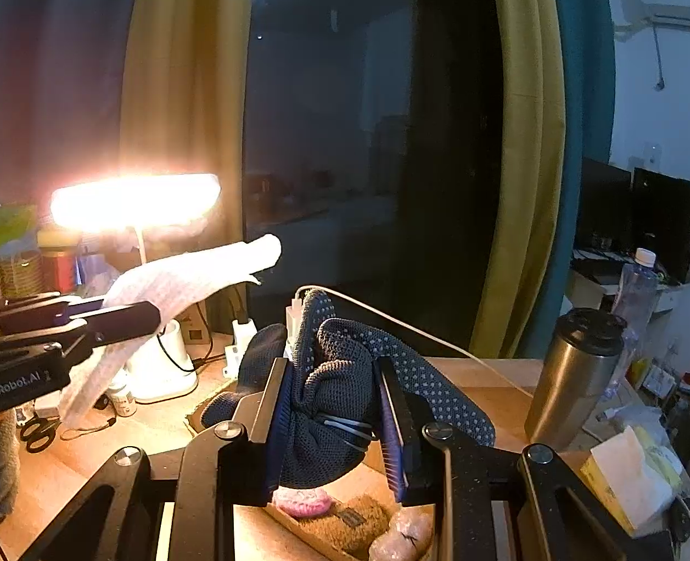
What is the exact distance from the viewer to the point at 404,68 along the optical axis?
779 mm

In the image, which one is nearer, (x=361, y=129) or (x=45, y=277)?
(x=45, y=277)

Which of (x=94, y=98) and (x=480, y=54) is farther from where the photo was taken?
(x=480, y=54)

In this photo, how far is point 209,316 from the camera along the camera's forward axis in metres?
0.52

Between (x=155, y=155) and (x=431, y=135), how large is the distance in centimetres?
67.6

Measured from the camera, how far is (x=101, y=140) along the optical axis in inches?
19.39

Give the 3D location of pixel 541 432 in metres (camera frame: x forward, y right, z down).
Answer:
(0.322, 0.234, 0.179)

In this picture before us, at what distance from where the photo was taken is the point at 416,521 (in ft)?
0.71

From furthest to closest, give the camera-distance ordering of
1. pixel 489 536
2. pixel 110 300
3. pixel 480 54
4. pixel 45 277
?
1. pixel 480 54
2. pixel 45 277
3. pixel 110 300
4. pixel 489 536

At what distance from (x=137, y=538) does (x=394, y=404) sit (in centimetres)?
7.5

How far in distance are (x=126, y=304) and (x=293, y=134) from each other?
668 millimetres

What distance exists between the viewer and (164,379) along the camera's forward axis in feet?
1.33

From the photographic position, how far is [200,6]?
0.41 meters

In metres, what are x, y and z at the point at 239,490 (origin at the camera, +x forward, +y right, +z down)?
(0.066, -0.024, 0.050)

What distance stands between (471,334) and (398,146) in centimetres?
62.0

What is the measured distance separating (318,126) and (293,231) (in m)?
0.26

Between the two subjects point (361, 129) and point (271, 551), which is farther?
point (361, 129)

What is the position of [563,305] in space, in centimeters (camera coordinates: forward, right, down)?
(98.4, 75.0, 8.7)

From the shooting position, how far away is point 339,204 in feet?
2.70

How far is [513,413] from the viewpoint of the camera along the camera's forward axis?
15.44 inches

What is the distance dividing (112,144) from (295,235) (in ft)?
1.54

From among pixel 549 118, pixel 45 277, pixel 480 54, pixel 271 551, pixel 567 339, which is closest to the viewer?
pixel 271 551

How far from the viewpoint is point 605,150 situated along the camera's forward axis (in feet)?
3.46
